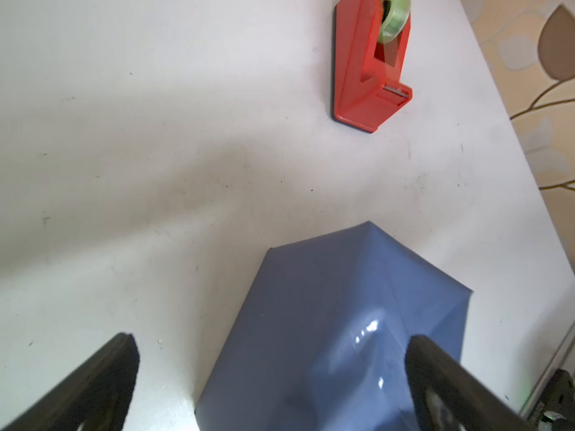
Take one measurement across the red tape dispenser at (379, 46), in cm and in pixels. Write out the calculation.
Actual size ≈ 7.7 cm
Edges: (334, 46), (406, 46)
Size in pixels = 406 − 334 = 72 px
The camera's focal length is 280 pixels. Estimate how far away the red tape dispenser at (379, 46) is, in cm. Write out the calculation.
Distance from the camera = focal length × actual size / size in pixels = 280 × 7.7 / 72 = 29.9 cm
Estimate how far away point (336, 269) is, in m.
0.147
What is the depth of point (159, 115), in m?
0.236
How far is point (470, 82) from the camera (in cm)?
46.0
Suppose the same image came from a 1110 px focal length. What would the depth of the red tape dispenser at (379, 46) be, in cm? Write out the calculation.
Distance from the camera = focal length × actual size / size in pixels = 1110 × 7.7 / 72 = 118.7 cm
